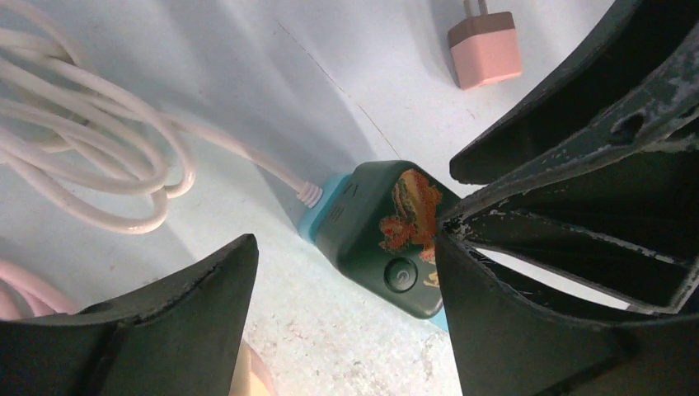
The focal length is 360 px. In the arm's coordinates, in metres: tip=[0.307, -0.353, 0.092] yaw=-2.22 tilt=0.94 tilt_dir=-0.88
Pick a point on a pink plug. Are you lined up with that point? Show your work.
Pink plug: at (484, 45)
Where the gripper would land if lowered straight down: (346, 240)
Gap right in the picture ≈ 0.112 m
Gap up in the picture ≈ 0.122 m
Picture right, in the arm's axes = (cos(yaw), sin(yaw)) = (cos(-2.22), sin(-2.22)) = (-0.605, -0.797)
Picture up, in the arm's axes = (-sin(yaw), cos(yaw)) = (0.797, -0.605)
Move = gap right · picture right + gap up · picture up = 0.112 · (-0.605, -0.797) + 0.122 · (0.797, -0.605) = (0.029, -0.163) m
Target = tip + move = (0.307, -0.353) + (0.029, -0.163) = (0.336, -0.516) m
Length of the move = √(0.029² + (-0.163)²) = 0.166 m
Lined up (within 0.02 m)? 0.166 ≥ 0.02, so no
